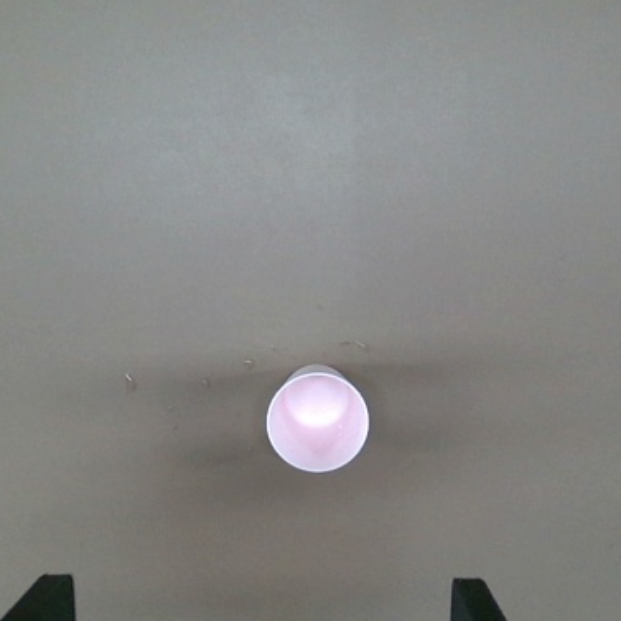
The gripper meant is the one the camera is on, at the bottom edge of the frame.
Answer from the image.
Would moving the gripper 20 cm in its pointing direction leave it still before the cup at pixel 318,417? yes
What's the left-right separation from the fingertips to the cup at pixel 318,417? 2.0 cm to the right
